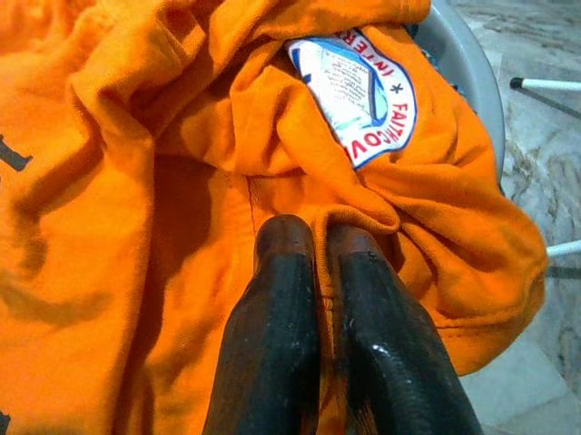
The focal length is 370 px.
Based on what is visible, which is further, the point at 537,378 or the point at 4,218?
the point at 537,378

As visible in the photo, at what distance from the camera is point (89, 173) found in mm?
113

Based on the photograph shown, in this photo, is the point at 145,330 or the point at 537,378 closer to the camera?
the point at 145,330

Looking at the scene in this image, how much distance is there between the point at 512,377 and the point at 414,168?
0.79 meters

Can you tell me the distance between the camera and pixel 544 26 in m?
1.16

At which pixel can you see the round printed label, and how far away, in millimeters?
[359,95], 130 millimeters

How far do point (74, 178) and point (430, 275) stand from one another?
0.364 ft

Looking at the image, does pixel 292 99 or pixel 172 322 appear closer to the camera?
pixel 172 322

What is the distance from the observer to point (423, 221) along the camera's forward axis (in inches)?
4.29

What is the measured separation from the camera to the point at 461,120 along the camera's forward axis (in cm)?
14.0

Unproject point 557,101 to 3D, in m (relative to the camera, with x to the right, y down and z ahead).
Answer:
(0.726, -0.329, 1.019)

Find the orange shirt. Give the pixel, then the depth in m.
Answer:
(137,181), 0.111 m

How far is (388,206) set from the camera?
0.356 feet

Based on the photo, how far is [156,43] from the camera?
114 mm

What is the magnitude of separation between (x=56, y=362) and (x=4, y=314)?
0.081 ft

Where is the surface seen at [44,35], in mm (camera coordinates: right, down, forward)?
(-102, -75, 149)

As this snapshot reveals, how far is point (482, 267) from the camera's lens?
103mm

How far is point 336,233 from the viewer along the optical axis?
3.69 inches

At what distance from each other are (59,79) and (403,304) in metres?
0.13
